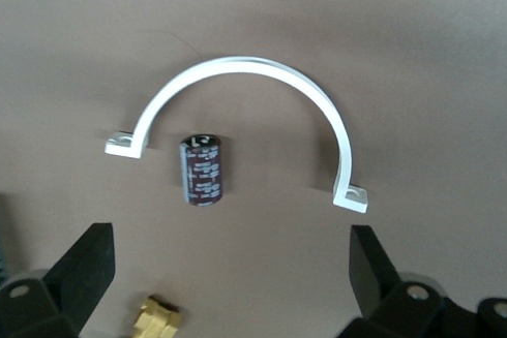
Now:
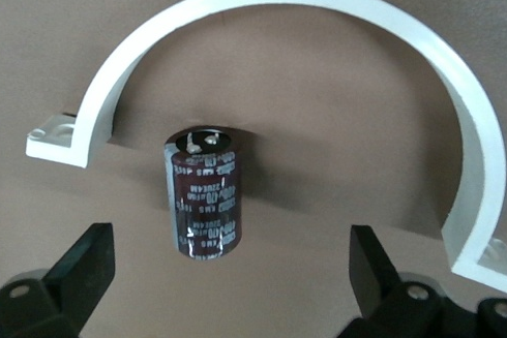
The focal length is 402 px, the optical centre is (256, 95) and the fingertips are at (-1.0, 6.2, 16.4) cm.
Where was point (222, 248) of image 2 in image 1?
[213, 199]
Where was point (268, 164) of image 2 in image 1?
[236, 153]
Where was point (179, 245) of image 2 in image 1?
[189, 198]
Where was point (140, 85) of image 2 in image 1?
[164, 114]
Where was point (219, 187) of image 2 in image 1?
[210, 164]
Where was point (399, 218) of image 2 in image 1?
[310, 182]
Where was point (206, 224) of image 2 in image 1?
[203, 185]
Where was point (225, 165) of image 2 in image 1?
[212, 152]
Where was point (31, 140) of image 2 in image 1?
[109, 144]
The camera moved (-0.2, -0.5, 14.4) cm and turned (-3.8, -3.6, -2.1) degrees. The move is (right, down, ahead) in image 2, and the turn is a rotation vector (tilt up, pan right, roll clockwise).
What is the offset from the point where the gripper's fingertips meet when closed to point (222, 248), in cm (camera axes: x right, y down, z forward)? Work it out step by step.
Match in image 1: (213, 199)
Lens distortion: small
Corrected for the turn = (213, 199) rotated by (3.8, 3.6, 2.1) degrees = (236, 169)
Disparity in y = 169 - 248 = -79 px
Pixels from centre = 169 - 95 = 74 px
Depth = (focal length · move down - pixels from centre · move ahead) / disparity = (402 · (-0.5) - 74 · 14.4) / (-79) = (-201 - 1065.6) / (-79) = -1266.6 / (-79) = 16.0 cm
Right of the camera = (x - centre x) · depth / focal length = (222 - 256) · 16.0 / 402 = -1.4 cm
Down from the camera = (y - centre y) · depth / focal length = (248 - 95) · 16.0 / 402 = 6.1 cm
From the fingertips = (right, down, depth) - fingertips = (-1.4, 6.1, 16.0) - (-1.0, 6.2, 16.4) = (-0.4, -0.1, -0.4) cm
Would closing now pinch that exact spot? yes
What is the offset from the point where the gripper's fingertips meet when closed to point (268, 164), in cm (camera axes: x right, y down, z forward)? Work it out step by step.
Match in image 1: (236, 153)
Lens distortion: small
Corrected for the turn = (236, 153) rotated by (3.8, 3.6, 2.1) degrees = (260, 126)
Disparity in y = 126 - 164 = -38 px
Pixels from centre = 126 - 95 = 31 px
Depth = (focal length · move down - pixels from centre · move ahead) / disparity = (402 · (-0.5) - 31 · 14.4) / (-38) = (-201 - 446.4) / (-38) = -647.4 / (-38) = 17.0 cm
Right of the camera = (x - centre x) · depth / focal length = (268 - 256) · 17.0 / 402 = 0.5 cm
Down from the camera = (y - centre y) · depth / focal length = (164 - 95) · 17.0 / 402 = 2.9 cm
From the fingertips = (right, down, depth) - fingertips = (0.5, 2.9, 17.0) - (-1.0, 6.2, 16.4) = (1.5, -3.3, 0.6) cm
Would closing now pinch that exact spot? no
